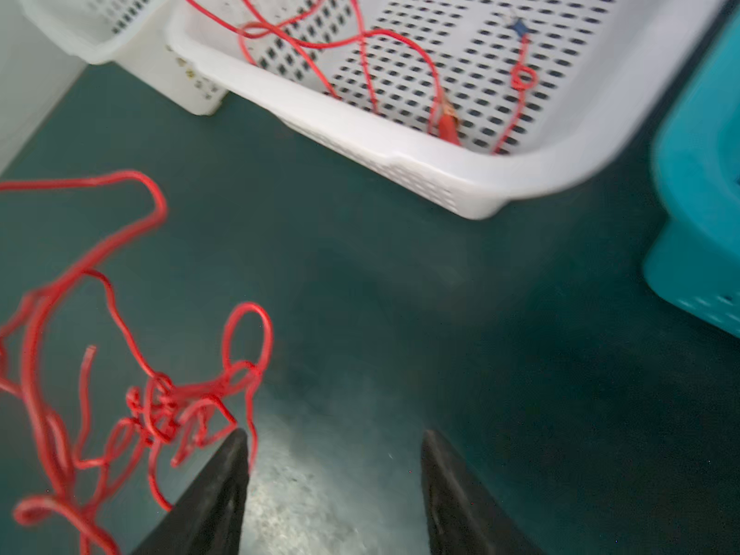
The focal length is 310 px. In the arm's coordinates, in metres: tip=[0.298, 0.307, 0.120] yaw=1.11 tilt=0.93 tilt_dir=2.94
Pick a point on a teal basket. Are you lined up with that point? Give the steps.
Teal basket: at (693, 147)
Where the gripper would land if it went straight down: (383, 432)
Error right in the image ≈ 0.113 m
Error up in the image ≈ 0.074 m
Image right, in the arm's axes = (cos(yaw), sin(yaw)) = (cos(1.11), sin(1.11)) = (0.445, 0.896)
Image up, in the arm's axes = (-sin(yaw), cos(yaw)) = (-0.896, 0.445)
Move = error right · image right + error up · image up = 0.113 · (0.445, 0.896) + 0.074 · (-0.896, 0.445) = (-0.016, 0.134) m
New position = tip + move = (0.298, 0.307) + (-0.016, 0.134) = (0.282, 0.441) m
Length of the move = √((-0.016)² + 0.134²) = 0.135 m
Lined up (within 0.02 m)? 0.135 ≥ 0.02, so no
